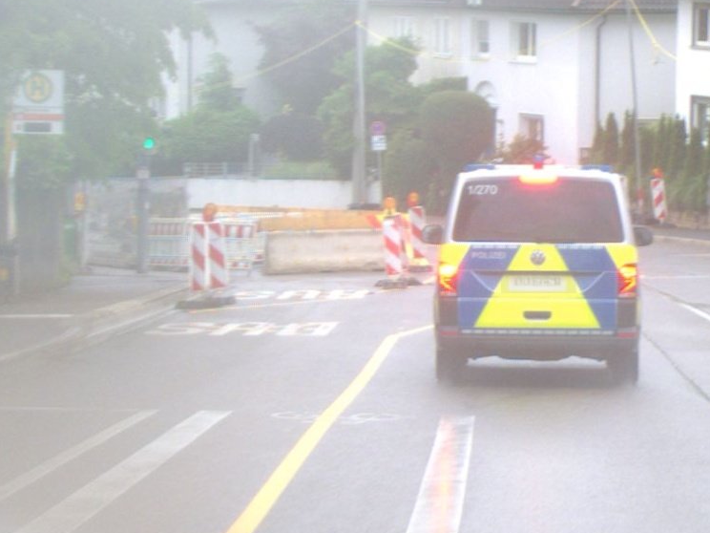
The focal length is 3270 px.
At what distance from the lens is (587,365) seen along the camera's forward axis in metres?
28.4

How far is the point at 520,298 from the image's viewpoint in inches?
1120

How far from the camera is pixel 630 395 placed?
27.9m

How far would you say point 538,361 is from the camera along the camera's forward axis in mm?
28339

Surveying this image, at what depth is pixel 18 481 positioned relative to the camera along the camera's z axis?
18.5 metres

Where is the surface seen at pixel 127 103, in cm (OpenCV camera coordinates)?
(-368, -260, 5274)

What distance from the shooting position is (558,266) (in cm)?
2836

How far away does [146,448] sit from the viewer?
2103 cm

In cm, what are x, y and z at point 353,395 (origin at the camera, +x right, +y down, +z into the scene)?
(-1, 110, 2800)

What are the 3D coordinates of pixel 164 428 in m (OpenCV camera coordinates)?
(-1.35, 1.14, 23.23)

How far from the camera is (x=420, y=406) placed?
2609cm

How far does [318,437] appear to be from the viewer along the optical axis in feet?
73.6
